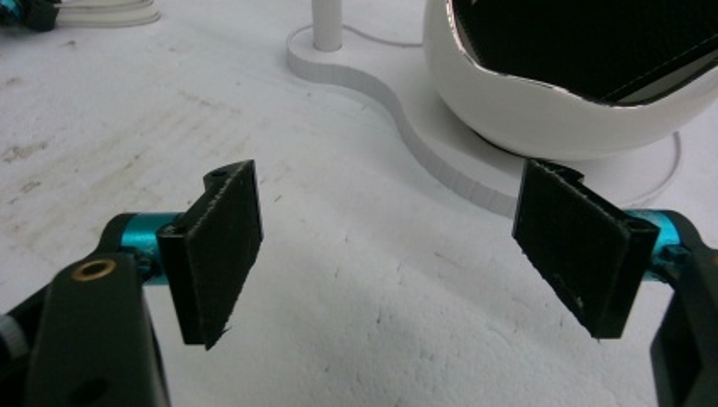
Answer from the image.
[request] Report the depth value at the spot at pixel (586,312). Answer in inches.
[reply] 3.2 inches
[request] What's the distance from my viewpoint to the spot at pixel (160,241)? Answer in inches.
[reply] 2.7 inches
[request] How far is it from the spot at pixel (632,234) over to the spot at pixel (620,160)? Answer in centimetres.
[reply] 16.2 centimetres
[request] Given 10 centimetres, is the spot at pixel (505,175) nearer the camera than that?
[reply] nope
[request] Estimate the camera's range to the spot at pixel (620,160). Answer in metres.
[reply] 0.200 metres
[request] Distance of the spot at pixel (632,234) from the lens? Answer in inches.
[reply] 2.7 inches
